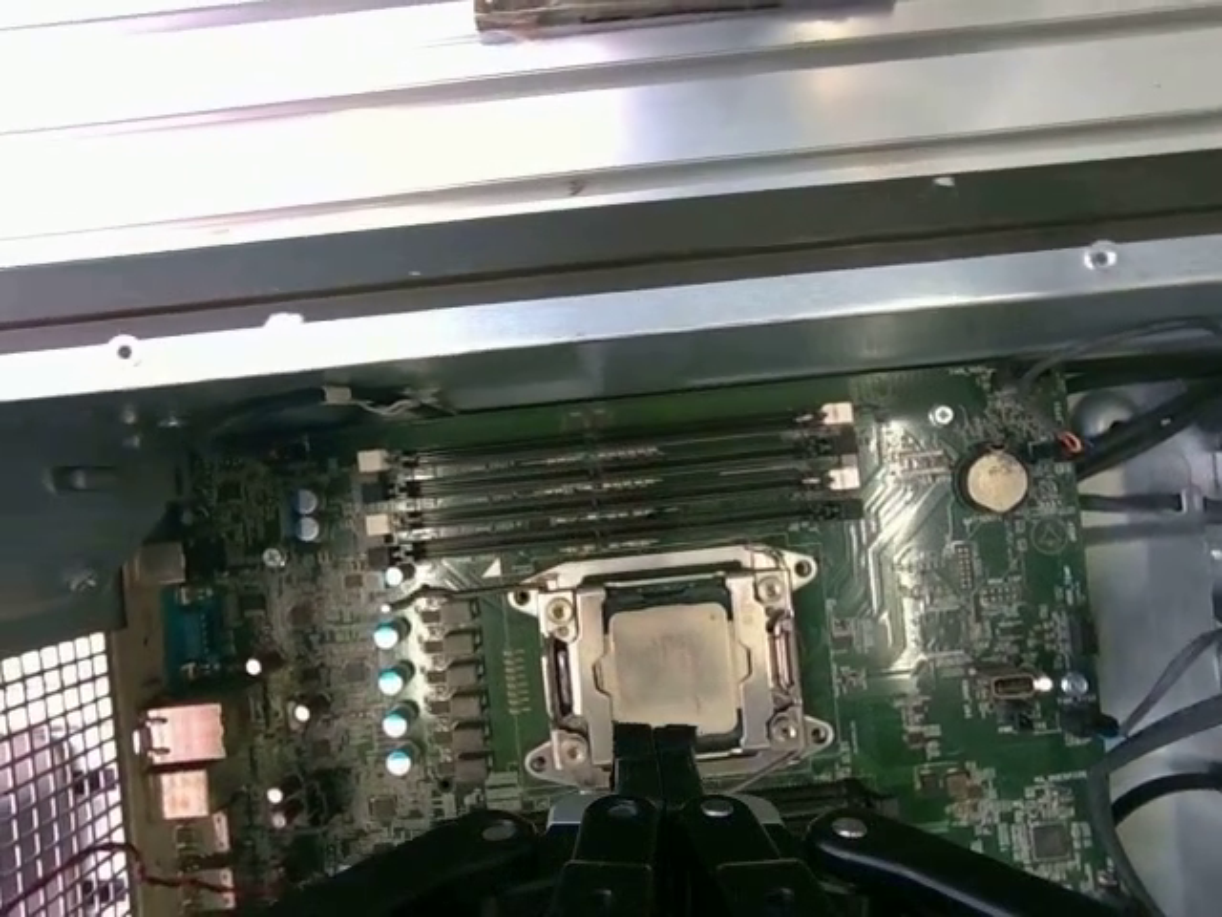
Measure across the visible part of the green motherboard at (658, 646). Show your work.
Real size ≈ 30.1 cm
Edge pixels: (168, 670), (1091, 625)
Apparent size = √((1091 - 168)² + (670 - 625)²) = 924 px
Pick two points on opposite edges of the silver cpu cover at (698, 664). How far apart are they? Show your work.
Real size ≈ 8.3 cm
Edge pixels: (544, 679), (797, 655)
Apparent size = √((797 - 544)² + (679 - 655)²) = 254 px
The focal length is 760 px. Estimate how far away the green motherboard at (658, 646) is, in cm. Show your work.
Depth = focal length · real size / apparent size = 760 · 30.1 / 924 = 24.8 cm
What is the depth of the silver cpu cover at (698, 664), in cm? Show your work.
Depth = focal length · real size / apparent size = 760 · 8.3 / 254 = 24.8 cm
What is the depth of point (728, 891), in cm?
9.0
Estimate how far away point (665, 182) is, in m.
0.285
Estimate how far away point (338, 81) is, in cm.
28.1
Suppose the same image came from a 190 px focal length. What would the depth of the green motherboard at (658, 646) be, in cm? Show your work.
Depth = focal length · real size / apparent size = 190 · 30.1 / 924 = 6.2 cm
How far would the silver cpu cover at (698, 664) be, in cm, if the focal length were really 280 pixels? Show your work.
Depth = focal length · real size / apparent size = 280 · 8.3 / 254 = 9.1 cm
